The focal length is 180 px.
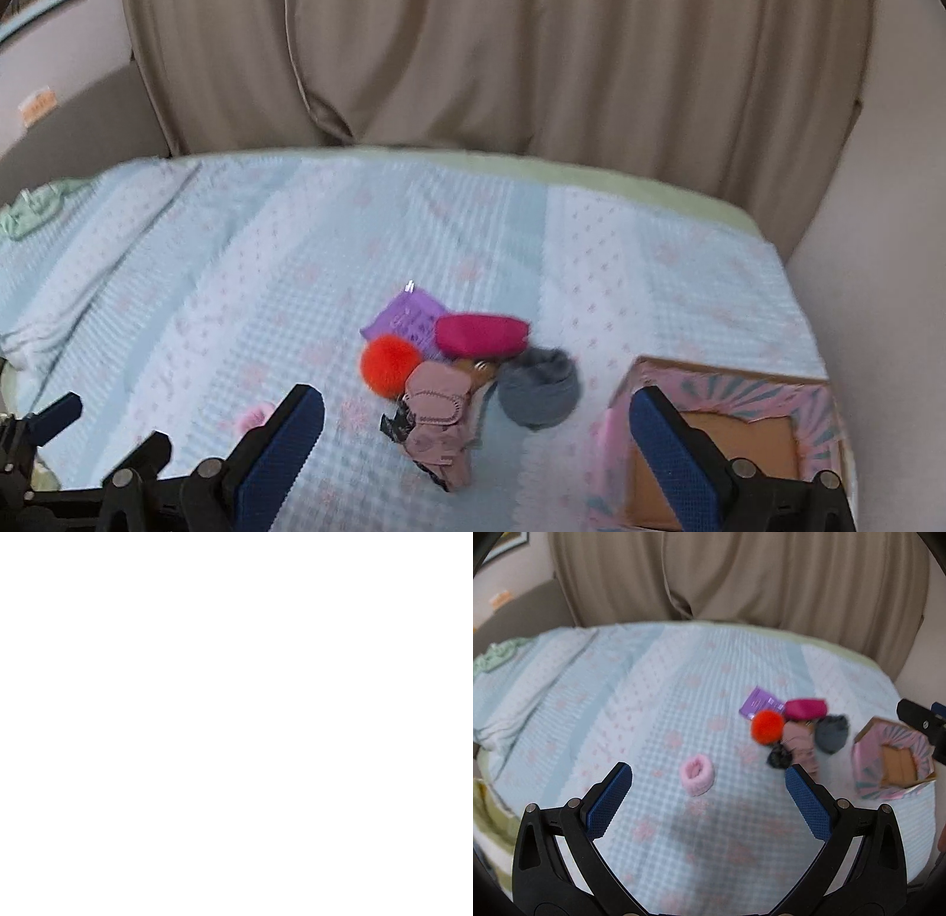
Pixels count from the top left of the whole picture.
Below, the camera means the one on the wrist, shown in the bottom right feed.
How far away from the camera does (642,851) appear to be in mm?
263

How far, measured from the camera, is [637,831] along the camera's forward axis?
29.2cm

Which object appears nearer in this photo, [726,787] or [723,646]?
[726,787]

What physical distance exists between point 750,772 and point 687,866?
246 mm

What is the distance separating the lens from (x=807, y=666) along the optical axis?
662 mm

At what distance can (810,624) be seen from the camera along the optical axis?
68.4 centimetres

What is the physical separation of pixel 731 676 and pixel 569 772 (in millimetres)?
592

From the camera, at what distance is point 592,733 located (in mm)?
454

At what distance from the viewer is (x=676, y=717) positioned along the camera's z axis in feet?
1.619

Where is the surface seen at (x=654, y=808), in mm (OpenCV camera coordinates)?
(-110, 192, 329)

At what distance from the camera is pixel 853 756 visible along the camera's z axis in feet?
1.156

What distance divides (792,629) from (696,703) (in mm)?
622

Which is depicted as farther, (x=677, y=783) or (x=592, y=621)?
(x=592, y=621)

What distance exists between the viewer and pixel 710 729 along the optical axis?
469 millimetres

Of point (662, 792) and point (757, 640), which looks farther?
point (757, 640)

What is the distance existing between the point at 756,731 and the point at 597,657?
814 millimetres

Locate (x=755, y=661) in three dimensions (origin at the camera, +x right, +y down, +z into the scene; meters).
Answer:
(0.183, -0.213, 0.673)
